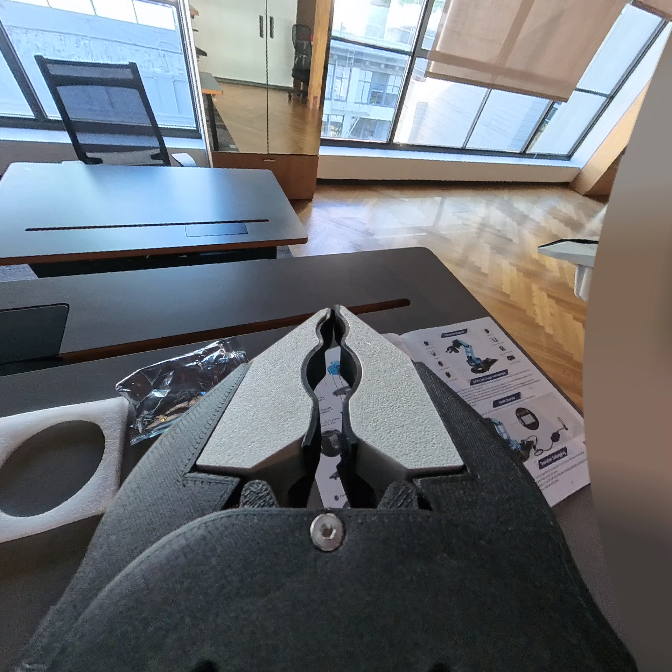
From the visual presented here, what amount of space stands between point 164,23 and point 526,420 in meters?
3.470

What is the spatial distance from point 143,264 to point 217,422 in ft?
4.637

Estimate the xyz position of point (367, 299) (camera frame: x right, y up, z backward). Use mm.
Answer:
(59, 68, -527)

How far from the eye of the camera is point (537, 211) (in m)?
3.919

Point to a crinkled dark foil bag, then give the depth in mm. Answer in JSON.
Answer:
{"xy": [182, 382], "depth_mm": 339}

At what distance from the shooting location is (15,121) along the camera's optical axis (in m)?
2.236

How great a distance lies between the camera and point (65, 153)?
227.6 cm

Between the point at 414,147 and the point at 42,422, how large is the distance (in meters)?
4.396

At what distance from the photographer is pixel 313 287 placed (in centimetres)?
52.4

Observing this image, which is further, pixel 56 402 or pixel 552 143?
pixel 552 143

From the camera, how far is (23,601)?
0.224 m

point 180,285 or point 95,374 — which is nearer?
point 95,374

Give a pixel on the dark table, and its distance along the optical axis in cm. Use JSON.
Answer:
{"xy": [218, 291], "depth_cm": 47.7}

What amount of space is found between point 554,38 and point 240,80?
352.6 cm

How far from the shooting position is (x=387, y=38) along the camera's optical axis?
271.8cm

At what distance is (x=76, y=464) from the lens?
0.943 feet

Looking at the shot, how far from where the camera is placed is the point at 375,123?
3.274 m

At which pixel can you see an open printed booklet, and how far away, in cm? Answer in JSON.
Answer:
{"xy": [502, 392], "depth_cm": 43.4}

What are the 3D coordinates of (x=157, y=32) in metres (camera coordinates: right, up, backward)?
(-1.391, 2.361, -2.195)

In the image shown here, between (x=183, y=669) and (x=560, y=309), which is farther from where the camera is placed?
(x=560, y=309)
